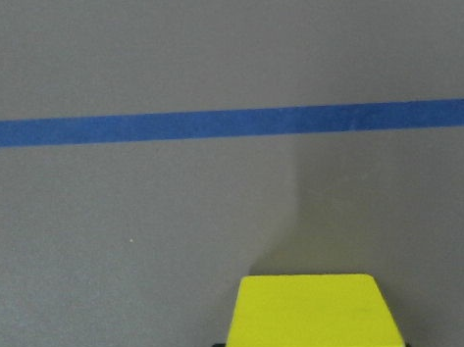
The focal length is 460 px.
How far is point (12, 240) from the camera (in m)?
0.175
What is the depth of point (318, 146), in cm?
16.9
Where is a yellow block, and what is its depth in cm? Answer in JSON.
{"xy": [299, 313], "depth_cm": 14.2}
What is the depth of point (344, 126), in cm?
16.8
